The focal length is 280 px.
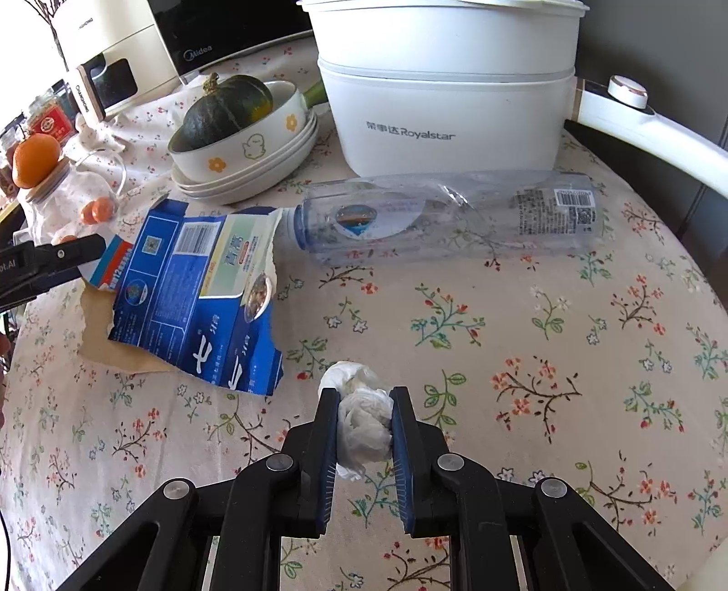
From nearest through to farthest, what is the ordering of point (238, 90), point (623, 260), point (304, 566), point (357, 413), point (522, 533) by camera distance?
point (522, 533)
point (357, 413)
point (304, 566)
point (623, 260)
point (238, 90)

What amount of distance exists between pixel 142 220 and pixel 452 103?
416mm

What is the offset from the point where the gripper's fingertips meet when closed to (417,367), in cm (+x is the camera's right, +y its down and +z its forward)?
(3.2, 0.3, 6.8)

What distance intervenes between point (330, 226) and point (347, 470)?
0.526ft

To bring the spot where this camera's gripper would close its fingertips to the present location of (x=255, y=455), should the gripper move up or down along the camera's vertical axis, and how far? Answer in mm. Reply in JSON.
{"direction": "down", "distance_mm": 59}

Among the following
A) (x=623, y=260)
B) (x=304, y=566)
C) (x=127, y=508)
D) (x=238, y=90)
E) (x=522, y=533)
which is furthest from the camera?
(x=238, y=90)

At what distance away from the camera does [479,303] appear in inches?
8.45

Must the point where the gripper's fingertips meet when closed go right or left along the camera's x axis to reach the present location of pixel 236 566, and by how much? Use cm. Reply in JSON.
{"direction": "left", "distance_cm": 2.5}

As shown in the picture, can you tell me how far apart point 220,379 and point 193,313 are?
0.059 meters

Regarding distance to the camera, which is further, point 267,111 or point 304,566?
point 267,111

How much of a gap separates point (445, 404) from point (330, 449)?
0.111m

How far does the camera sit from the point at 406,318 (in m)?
0.218

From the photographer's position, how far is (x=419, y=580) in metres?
0.124

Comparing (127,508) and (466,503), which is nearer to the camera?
(466,503)

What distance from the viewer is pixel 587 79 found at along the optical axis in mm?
173

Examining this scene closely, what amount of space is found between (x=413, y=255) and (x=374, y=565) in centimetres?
20.8

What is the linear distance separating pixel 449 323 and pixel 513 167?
5.49 inches

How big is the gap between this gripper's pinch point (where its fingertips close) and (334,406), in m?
0.025

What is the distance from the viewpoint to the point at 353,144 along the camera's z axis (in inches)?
10.29

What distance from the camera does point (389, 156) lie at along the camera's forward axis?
0.243 m

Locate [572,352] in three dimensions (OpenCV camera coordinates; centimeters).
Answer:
(13.8, 3.1, 18.1)

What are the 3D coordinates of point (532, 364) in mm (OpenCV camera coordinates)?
(107, 38, 183)

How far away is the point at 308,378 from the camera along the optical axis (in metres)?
0.205

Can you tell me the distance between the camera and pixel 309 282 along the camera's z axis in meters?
0.251

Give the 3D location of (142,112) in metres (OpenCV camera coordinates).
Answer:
(-0.380, -0.332, 0.386)

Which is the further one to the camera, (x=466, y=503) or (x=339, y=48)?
(x=339, y=48)

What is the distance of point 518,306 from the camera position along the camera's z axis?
8.15 inches
